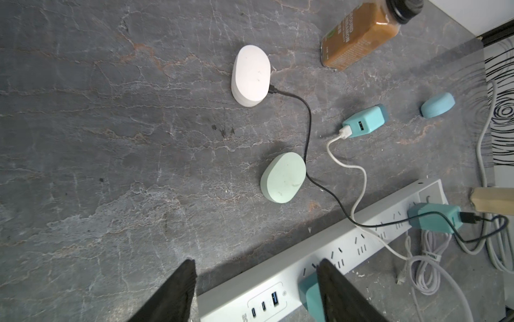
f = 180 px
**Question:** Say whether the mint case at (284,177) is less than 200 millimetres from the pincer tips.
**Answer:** yes

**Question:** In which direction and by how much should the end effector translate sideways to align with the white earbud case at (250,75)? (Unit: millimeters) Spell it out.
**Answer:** five millimetres to the left

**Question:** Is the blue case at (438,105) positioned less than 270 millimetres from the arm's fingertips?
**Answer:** no

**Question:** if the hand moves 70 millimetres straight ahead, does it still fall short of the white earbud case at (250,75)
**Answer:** yes

